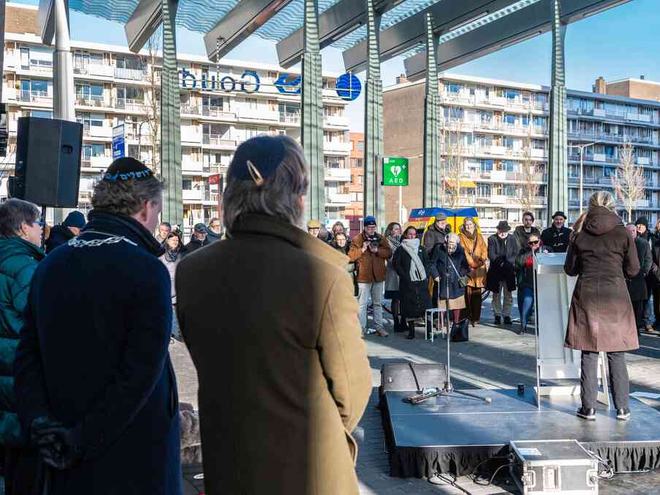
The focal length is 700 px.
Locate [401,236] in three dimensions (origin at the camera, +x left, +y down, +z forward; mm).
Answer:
(-1447, -216, 14113)

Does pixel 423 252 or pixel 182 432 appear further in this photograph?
pixel 423 252

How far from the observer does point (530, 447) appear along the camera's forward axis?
204 inches

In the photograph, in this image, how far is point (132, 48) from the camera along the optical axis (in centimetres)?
2581

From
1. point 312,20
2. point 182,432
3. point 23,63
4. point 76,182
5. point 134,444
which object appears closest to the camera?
point 134,444

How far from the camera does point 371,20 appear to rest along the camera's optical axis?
2064cm

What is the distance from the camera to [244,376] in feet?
6.80

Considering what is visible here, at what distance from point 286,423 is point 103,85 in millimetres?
73785

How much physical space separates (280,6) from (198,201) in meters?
54.2

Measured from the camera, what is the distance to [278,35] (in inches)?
990

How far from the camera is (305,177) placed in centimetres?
223

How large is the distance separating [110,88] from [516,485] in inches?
2822

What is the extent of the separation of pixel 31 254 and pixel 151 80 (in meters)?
32.4

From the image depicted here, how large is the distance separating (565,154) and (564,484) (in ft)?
53.9

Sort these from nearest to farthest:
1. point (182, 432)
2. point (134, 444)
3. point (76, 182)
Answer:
point (134, 444) → point (182, 432) → point (76, 182)

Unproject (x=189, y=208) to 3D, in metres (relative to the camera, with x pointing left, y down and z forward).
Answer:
(14.57, -4.07, 73.29)

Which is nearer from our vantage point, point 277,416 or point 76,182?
point 277,416

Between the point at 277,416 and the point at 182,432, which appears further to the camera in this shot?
the point at 182,432

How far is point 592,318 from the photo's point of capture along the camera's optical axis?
620cm

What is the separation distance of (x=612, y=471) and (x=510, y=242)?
29.5 ft

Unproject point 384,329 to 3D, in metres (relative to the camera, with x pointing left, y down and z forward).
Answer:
(-1.11, 1.65, 14.06)

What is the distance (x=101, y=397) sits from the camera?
2569mm

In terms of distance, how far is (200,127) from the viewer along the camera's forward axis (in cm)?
7513
